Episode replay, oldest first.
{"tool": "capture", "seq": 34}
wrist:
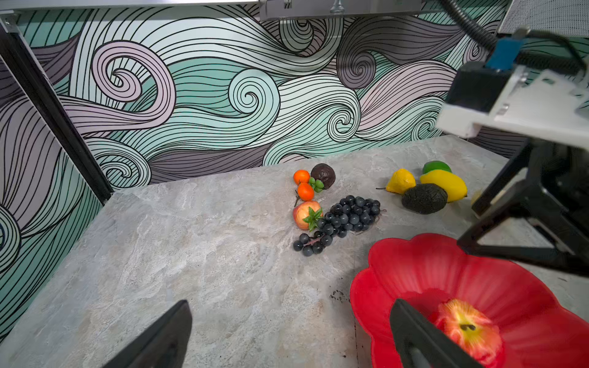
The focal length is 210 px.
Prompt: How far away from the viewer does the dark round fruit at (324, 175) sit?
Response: 49.5 cm

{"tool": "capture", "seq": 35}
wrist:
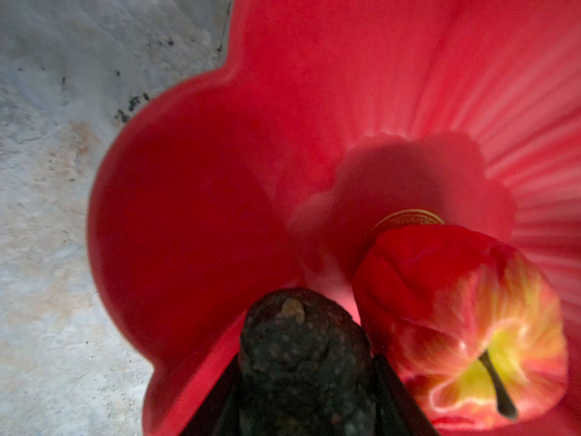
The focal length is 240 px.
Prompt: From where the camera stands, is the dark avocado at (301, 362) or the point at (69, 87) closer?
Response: the dark avocado at (301, 362)

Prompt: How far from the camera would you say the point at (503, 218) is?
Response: 13.2 cm

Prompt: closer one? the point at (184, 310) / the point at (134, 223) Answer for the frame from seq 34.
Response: the point at (184, 310)

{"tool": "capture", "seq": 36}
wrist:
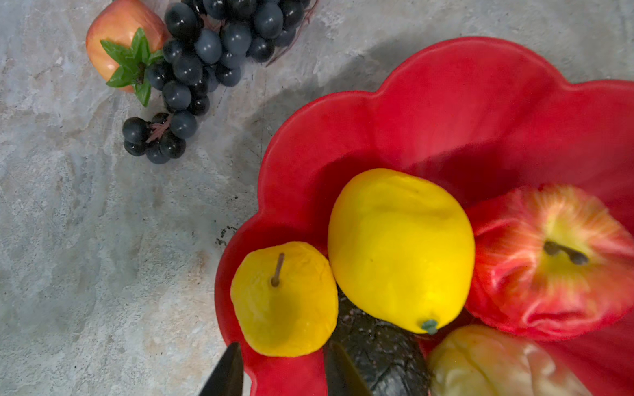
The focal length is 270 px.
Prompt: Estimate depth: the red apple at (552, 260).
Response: 12.3 cm

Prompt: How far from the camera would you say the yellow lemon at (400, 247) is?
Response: 12.0 cm

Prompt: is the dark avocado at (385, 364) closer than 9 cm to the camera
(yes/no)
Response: no

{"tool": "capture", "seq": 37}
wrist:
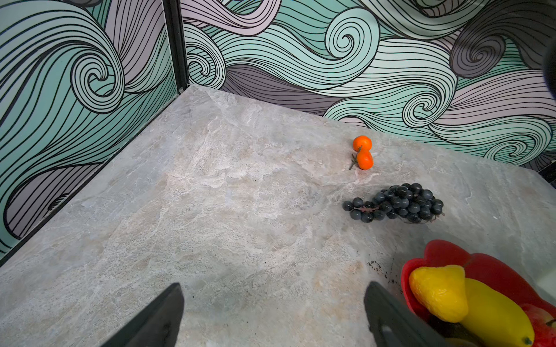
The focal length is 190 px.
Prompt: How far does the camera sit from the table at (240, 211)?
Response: 32.8 cm

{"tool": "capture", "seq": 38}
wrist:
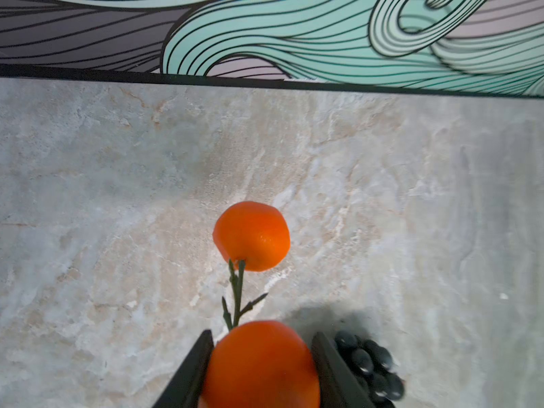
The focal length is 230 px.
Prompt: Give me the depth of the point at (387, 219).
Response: 27.2 cm

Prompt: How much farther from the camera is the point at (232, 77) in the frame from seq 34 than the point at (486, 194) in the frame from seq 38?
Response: 22.4 cm

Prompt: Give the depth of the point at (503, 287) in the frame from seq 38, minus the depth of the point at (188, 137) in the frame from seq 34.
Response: -29.6 cm

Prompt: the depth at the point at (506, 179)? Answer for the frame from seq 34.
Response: 19.6 cm

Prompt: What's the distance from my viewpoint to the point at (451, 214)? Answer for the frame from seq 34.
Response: 44.2 cm

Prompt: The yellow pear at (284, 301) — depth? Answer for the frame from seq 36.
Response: 12.1 cm

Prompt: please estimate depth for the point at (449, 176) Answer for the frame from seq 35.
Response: 12.4 cm

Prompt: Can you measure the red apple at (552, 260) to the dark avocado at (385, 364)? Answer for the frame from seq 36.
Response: 8.3 cm

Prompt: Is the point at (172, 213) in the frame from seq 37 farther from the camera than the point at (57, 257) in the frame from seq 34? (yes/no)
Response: no

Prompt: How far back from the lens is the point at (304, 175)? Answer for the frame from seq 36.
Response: 16.6 cm

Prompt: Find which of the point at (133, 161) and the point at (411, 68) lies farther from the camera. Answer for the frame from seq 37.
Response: the point at (411, 68)

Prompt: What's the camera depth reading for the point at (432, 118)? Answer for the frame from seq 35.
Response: 11.2 cm

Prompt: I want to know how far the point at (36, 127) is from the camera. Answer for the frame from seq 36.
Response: 22.0 cm

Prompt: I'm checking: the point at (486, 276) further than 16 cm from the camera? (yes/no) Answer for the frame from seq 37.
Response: yes

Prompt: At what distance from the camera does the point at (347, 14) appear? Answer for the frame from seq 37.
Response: 46.6 cm

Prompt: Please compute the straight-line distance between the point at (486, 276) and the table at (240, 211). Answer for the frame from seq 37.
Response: 38.6 cm

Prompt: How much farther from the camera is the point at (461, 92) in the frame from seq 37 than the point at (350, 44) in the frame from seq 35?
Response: 46.0 cm

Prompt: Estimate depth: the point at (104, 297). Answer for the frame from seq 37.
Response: 22.1 cm

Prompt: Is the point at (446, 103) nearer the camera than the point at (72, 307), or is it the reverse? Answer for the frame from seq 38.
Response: the point at (72, 307)

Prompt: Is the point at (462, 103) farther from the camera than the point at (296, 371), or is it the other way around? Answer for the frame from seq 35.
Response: the point at (462, 103)

